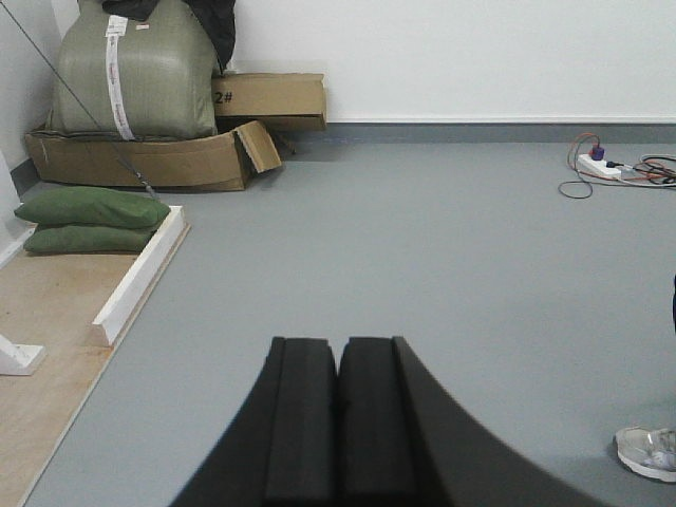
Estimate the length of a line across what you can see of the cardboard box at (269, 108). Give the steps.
Actual size ≈ 24.8 cm
Endpoints: (269, 74), (269, 128)
Apparent size = 128 − 74 = 54 px
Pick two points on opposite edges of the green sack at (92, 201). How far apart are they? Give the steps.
Actual size ≈ 12.6 cm
Endpoints: (91, 223), (93, 187)
Apparent size = √((93 − 91)² + (223 − 187)²) = 36 px
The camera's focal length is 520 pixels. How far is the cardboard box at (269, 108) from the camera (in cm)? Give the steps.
Distance = focal length × actual size / apparent size = 520 × 24.8 / 54 = 238.8 cm
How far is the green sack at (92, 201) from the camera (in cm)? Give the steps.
Distance = focal length × actual size / apparent size = 520 × 12.6 / 36 = 182.0 cm
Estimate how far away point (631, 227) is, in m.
1.917
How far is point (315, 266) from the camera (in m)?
1.744
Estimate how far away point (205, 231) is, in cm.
195.6
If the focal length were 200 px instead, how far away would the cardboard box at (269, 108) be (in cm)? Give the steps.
Distance = focal length × actual size / apparent size = 200 × 24.8 / 54 = 91.9 cm
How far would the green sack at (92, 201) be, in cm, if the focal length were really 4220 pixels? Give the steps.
Distance = focal length × actual size / apparent size = 4220 × 12.6 / 36 = 1477.0 cm
